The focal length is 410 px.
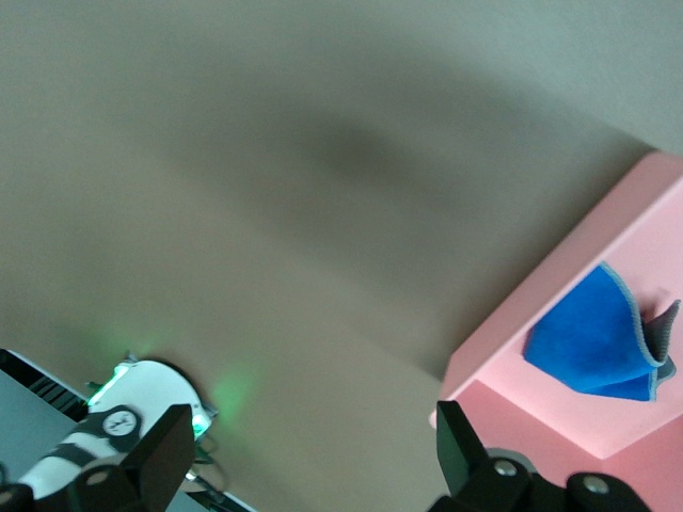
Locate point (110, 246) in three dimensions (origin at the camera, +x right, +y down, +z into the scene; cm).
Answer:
(-34.9, -1.6, 61.3)

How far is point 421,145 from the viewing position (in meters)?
0.414

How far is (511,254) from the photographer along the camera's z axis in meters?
0.431

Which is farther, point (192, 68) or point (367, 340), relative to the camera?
point (367, 340)

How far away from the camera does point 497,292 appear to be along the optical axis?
453 mm

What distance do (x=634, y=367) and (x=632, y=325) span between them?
41 millimetres

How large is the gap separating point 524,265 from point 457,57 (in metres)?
0.217

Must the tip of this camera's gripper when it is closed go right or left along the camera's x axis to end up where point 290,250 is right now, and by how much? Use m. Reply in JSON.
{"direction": "left", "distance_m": 0.055}

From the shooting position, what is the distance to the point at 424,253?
46.1cm

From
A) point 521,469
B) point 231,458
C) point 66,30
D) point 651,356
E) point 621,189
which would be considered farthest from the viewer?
point 231,458

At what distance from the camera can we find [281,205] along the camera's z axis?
0.492m

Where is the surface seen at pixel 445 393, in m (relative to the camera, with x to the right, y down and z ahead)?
(0.105, 0.141, 0.428)

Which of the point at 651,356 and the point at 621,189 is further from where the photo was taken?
the point at 651,356

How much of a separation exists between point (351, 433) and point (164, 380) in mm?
309

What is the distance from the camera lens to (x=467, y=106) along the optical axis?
1.267 feet

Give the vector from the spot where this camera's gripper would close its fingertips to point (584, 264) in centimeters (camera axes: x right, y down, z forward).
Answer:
(20.0, -5.5, 16.0)

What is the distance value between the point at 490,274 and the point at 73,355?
755mm

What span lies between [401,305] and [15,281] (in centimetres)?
69.2

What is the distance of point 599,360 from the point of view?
0.407 m

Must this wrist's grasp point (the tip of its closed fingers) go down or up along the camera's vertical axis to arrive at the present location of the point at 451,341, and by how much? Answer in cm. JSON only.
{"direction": "down", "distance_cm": 4.2}

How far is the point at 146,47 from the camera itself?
463 mm

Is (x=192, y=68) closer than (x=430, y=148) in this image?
No

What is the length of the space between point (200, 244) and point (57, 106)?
25.8 cm

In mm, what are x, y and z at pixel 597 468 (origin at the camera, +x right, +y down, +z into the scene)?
(297, 248, 479)

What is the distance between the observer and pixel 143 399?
24.72 inches

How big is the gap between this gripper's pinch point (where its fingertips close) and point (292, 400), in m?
0.491

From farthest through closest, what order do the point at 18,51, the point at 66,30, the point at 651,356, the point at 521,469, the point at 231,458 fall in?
1. the point at 231,458
2. the point at 18,51
3. the point at 66,30
4. the point at 651,356
5. the point at 521,469
